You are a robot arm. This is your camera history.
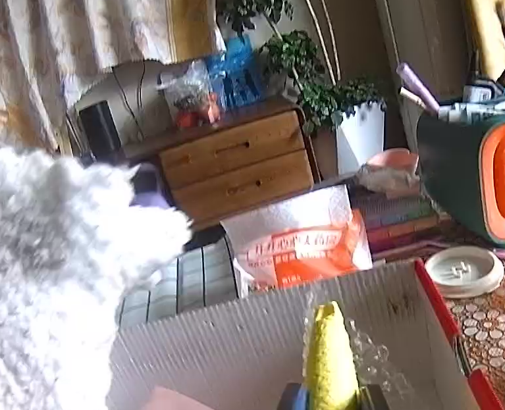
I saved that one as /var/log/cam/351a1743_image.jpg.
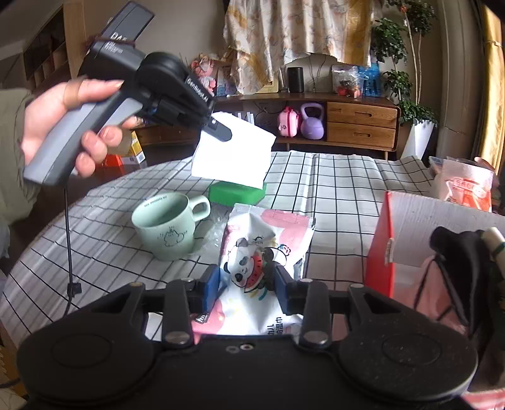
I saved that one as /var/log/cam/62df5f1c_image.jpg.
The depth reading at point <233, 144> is 275mm.
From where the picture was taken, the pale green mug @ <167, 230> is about 291mm away.
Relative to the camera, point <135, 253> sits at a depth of 356mm.
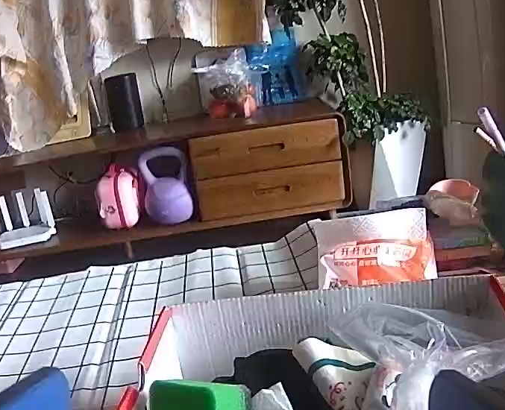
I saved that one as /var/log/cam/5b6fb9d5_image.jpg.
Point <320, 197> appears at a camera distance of 1901mm.
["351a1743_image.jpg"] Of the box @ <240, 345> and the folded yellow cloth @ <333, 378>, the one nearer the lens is the folded yellow cloth.
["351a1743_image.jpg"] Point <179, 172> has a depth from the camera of 1722mm.
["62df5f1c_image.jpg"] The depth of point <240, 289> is 136mm.
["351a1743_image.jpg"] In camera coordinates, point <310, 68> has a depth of 1782mm.
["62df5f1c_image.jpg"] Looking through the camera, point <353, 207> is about 387mm away.
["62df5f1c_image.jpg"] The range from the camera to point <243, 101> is 1612mm.
